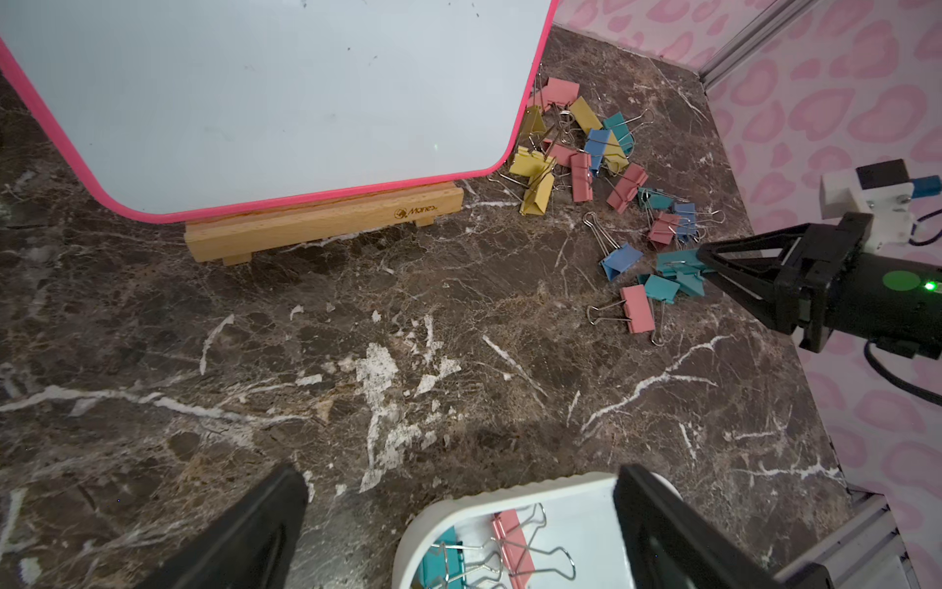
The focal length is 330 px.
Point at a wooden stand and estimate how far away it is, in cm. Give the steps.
Location: (227, 238)
Edges: (188, 246), (461, 204)
Apparent span = sqrt((461 - 188)^2 + (246 - 204)^2) = 276 px
Real span: about 18.5 cm
Distance = focal length * real span / apparent span = 330 * 18.5 / 276 = 22.1 cm
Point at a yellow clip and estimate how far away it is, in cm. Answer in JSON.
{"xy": [537, 193], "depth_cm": 35.4}
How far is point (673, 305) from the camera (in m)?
0.42
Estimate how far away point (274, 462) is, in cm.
22.8
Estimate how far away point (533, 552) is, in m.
0.27
